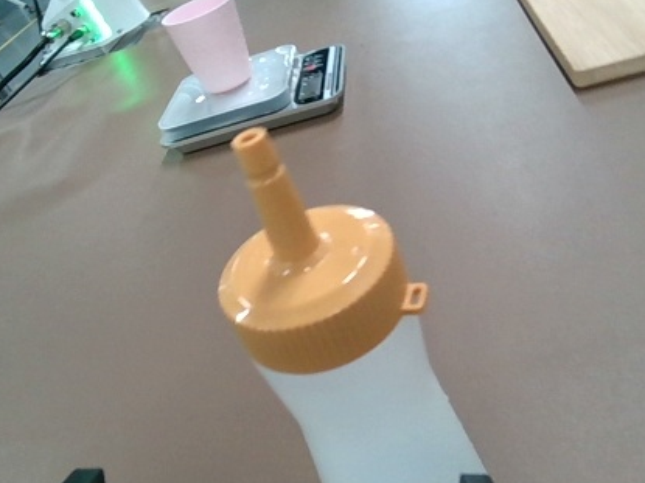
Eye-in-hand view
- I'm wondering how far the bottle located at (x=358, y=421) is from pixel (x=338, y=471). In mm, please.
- The distance of pixel (x=338, y=471) from the bottle located at (x=358, y=421) is about 32 mm.
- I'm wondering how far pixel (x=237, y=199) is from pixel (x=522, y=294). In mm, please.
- The distance of pixel (x=522, y=294) from pixel (x=237, y=199) is about 283 mm.
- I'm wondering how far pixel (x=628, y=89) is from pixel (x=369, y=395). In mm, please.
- The distance of pixel (x=369, y=395) from pixel (x=628, y=89) is about 418 mm.
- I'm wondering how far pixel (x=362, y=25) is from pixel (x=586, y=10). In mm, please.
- The distance of pixel (x=586, y=10) from pixel (x=362, y=25) is about 302 mm.
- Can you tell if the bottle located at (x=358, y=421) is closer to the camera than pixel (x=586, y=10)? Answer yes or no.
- Yes
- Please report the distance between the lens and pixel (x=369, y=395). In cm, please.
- The distance from the camera to pixel (x=369, y=395) is 17.0 cm.
